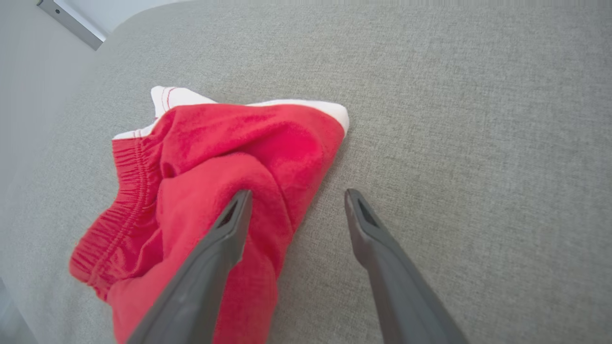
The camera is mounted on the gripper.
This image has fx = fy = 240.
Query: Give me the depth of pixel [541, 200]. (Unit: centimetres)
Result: Approximately 9.6 centimetres
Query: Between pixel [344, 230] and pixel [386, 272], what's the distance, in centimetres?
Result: Approximately 5.1 centimetres
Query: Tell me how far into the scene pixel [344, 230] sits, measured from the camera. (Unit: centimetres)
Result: Approximately 11.8 centimetres
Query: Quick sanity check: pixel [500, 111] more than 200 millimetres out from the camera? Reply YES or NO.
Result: NO
